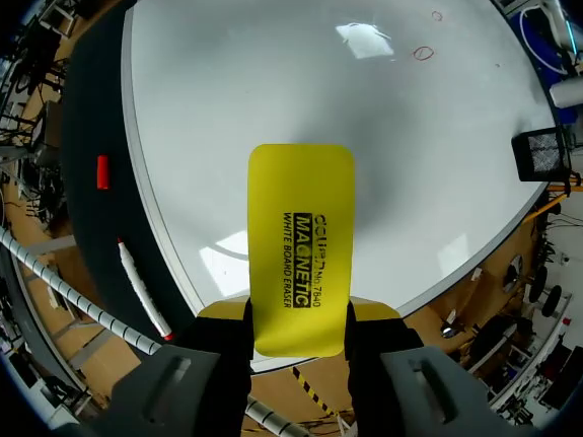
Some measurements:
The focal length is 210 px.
**Question:** How far does the yellow eraser lie from the point of view of this shot?
A: 5.5cm
B: 8.6cm
**Answer:** B

**Question:** Find the real distance, not the image one, between the yellow eraser at <301, 184> and the small red scribble at <423, 54>.
A: 25.0cm
B: 12.2cm
**Answer:** A

**Question:** how wide the yellow eraser is?
A: 8.7cm
B: 6.1cm
C: 4.3cm
D: 3.0cm
**Answer:** C

